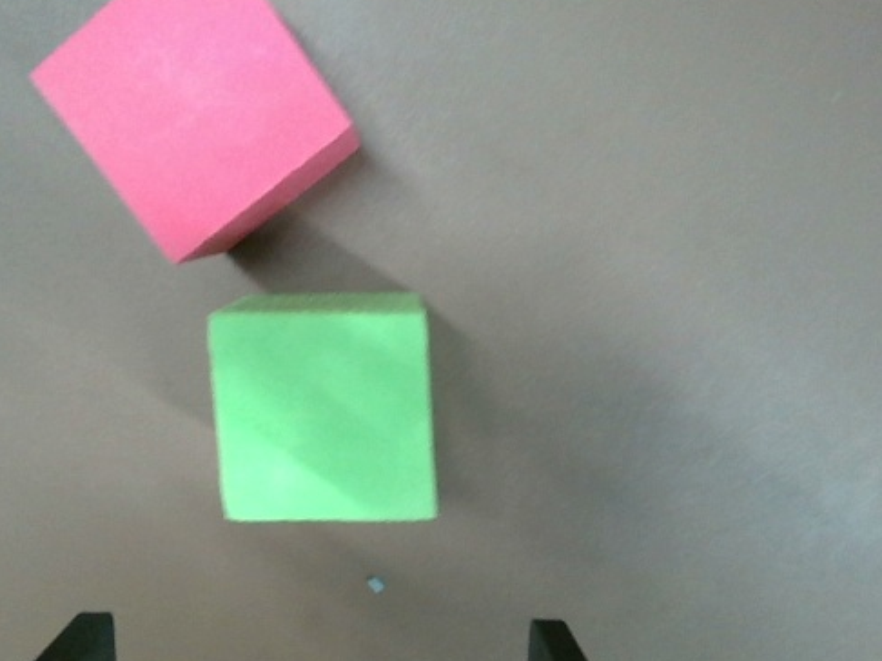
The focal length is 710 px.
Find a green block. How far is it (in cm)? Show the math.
Position in the image: (323, 411)
Endpoints: (213, 415), (430, 403)
Span in the image = sqrt((430 - 213)^2 + (415 - 403)^2) = 217 px
Physical span ≈ 6.0 cm
Depth = focal length * physical span / span in the image = 710 * 6.0 / 217 = 19.6 cm
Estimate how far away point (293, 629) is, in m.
0.278
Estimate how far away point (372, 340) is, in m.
0.189
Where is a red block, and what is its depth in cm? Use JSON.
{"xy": [195, 97], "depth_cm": 17.4}
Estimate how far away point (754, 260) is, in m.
0.238
